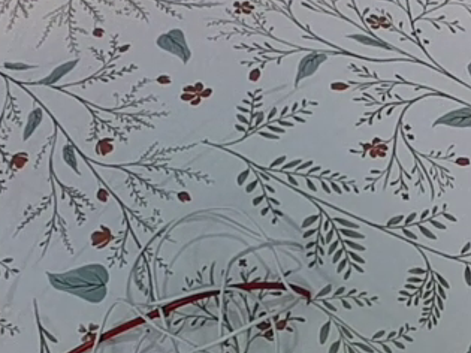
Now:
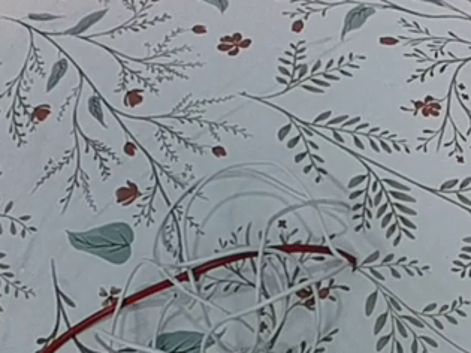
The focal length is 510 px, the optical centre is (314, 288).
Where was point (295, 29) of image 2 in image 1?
[252, 77]
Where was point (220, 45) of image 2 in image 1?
[183, 95]
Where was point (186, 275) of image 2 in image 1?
[157, 313]
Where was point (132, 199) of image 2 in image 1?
[106, 242]
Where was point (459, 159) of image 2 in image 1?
[405, 196]
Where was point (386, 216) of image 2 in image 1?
[337, 252]
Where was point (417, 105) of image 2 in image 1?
[366, 147]
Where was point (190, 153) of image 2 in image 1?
[158, 198]
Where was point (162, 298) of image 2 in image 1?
[136, 333]
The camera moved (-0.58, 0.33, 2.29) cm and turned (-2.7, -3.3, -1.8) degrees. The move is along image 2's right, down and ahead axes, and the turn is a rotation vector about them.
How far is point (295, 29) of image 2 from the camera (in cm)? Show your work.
Match in image 1: (252, 77)
Lens distortion: too large to triangulate
Estimated depth: about 25.3 cm
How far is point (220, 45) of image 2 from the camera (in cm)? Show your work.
Match in image 1: (183, 95)
Lens distortion: too large to triangulate
Estimated depth: about 24.8 cm
